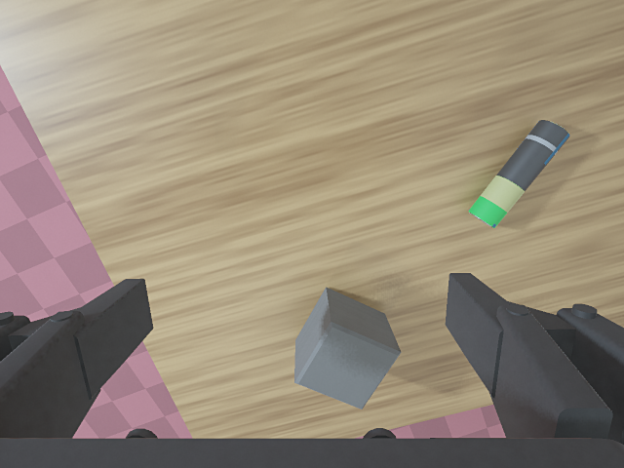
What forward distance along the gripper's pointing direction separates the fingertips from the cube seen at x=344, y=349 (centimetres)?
Still 3.2cm.

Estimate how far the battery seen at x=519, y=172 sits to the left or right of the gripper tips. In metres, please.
That's 0.095m right.

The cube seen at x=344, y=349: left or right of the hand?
My answer: right.

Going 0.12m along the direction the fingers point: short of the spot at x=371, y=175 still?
no

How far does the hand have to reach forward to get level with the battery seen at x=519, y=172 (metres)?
Looks like 0.057m.

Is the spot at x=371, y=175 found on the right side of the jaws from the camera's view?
yes

